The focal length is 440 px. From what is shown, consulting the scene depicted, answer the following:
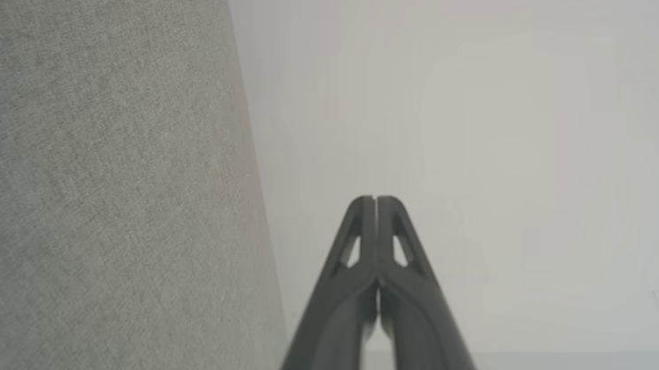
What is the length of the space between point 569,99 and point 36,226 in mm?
498

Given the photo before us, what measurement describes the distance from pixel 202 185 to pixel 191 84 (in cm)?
6.6

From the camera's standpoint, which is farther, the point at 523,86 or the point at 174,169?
the point at 523,86

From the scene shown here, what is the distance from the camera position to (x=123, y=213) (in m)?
0.22

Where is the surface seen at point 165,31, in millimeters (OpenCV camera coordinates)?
(-94, -89, 256)

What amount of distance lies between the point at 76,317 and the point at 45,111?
8.4cm

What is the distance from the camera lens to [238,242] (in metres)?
0.38

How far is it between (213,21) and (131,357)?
22.8 cm

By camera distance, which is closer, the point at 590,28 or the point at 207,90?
the point at 207,90

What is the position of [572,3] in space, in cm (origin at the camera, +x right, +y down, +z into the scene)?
(25.4, -19.0, 41.6)

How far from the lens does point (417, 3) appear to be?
0.46 metres

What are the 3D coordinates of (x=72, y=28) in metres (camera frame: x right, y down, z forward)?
(-0.106, -0.065, 0.186)

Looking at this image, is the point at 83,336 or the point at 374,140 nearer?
the point at 83,336

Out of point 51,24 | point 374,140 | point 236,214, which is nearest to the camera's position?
point 51,24

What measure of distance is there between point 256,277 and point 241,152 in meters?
0.12

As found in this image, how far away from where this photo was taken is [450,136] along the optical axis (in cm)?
53.2

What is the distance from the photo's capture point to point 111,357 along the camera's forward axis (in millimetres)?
216

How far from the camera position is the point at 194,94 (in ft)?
0.95

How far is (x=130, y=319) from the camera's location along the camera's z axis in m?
0.23

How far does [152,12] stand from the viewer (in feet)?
0.80

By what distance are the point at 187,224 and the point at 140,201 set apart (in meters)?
0.05

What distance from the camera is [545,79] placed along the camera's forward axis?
0.47m

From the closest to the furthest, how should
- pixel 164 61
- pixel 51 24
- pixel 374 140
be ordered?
1. pixel 51 24
2. pixel 164 61
3. pixel 374 140
